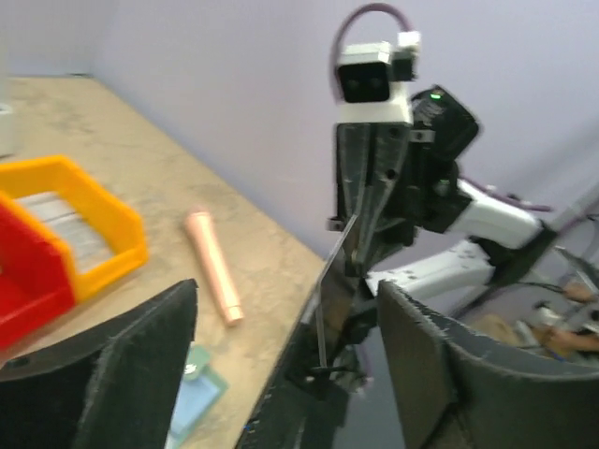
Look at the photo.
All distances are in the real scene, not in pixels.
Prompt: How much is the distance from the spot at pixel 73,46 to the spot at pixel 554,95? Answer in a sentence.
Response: The actual distance between the spot at pixel 73,46 and the spot at pixel 554,95 is close to 962 millimeters.

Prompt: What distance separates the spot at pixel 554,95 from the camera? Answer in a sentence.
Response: The z-distance from the camera to the spot at pixel 554,95 is 627 millimeters.

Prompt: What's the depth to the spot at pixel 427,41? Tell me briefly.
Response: The spot at pixel 427,41 sits 648 millimeters from the camera.

